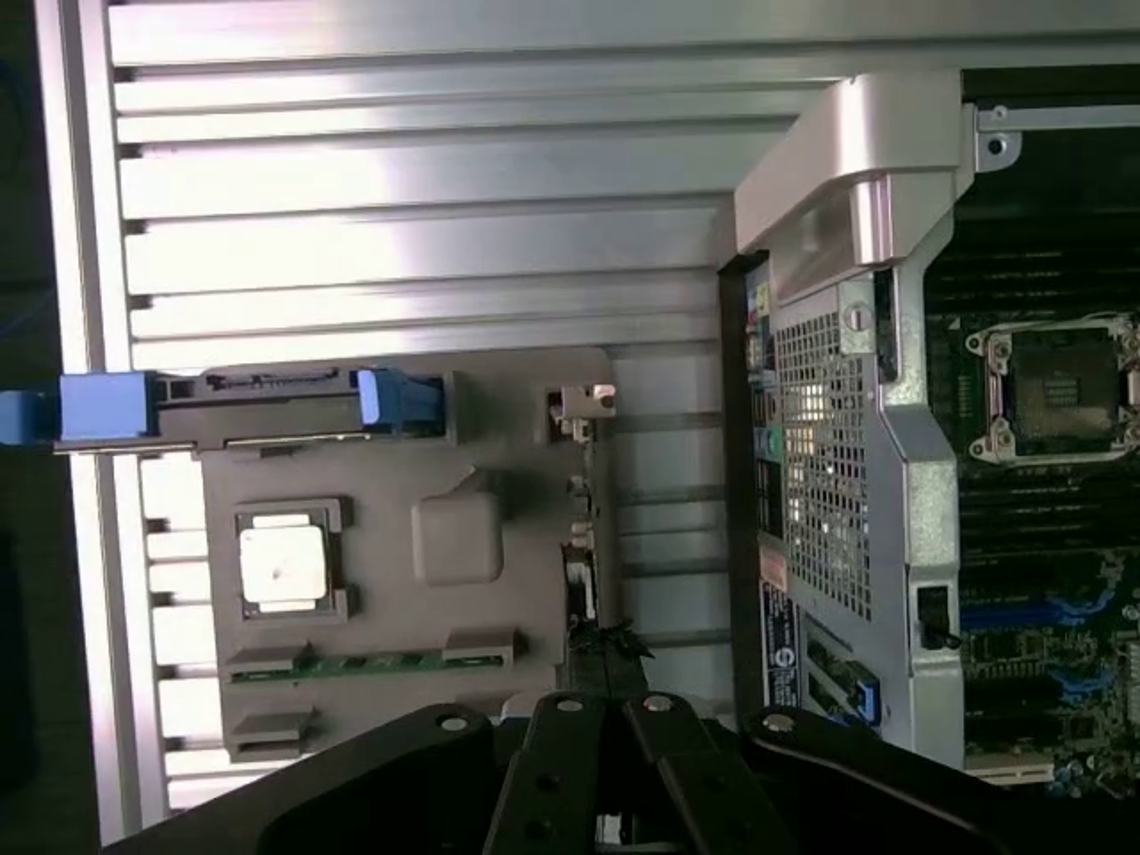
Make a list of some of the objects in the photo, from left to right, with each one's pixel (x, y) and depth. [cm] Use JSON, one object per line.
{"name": "blue and black bracket", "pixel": [212, 410], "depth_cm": 22.1}
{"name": "green RAM module", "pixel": [392, 663], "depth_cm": 35.7}
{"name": "silver computer case", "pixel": [850, 211], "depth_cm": 23.2}
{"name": "blue and black bracket", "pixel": [854, 690], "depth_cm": 25.7}
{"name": "green computer motherboard", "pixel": [1034, 337], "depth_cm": 36.5}

